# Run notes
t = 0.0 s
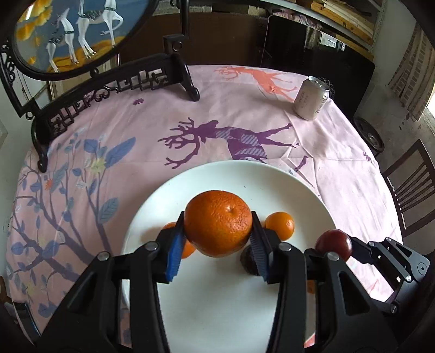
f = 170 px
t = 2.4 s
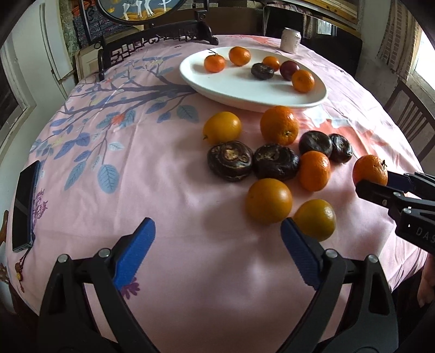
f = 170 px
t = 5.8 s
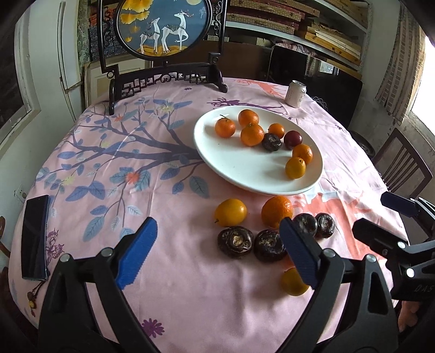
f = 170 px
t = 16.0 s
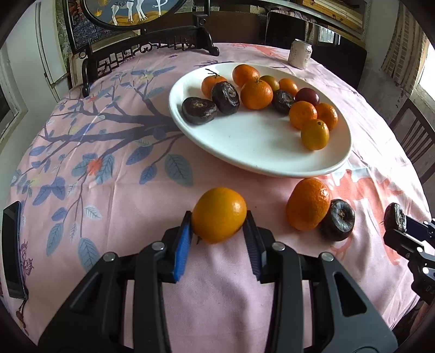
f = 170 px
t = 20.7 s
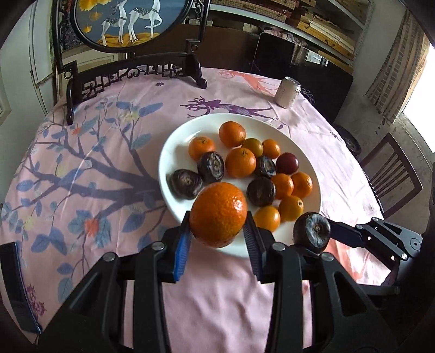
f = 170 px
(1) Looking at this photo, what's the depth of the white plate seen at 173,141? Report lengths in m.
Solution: About 0.242 m
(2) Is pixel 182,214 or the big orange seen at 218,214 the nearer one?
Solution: The big orange seen at 218,214
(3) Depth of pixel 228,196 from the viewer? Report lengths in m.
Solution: About 0.099 m
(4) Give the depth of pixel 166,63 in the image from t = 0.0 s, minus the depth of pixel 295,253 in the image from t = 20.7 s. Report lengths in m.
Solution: 0.220 m
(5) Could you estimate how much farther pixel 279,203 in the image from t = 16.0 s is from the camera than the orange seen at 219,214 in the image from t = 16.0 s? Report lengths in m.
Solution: About 0.049 m
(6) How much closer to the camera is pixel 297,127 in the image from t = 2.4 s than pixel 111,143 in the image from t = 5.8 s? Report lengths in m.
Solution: 0.147 m
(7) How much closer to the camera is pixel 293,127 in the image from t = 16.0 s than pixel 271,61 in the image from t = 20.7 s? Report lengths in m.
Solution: 0.714 m
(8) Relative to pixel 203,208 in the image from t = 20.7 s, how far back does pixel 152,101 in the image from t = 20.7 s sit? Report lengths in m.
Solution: About 0.251 m
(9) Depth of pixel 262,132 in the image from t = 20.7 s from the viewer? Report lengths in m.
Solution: About 0.314 m
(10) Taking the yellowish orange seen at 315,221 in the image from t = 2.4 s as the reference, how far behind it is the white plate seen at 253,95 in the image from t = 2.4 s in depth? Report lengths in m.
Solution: About 0.125 m
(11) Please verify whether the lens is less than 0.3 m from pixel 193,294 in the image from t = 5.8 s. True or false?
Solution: True
